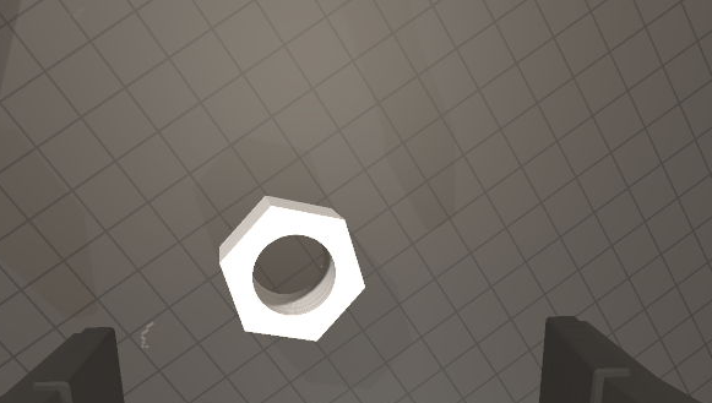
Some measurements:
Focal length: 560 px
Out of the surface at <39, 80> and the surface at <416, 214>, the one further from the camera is the surface at <416, 214>.
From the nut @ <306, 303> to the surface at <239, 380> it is 3.3 centimetres.
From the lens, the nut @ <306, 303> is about 14.6 centimetres away.
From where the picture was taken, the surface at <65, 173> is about 13.8 centimetres away.
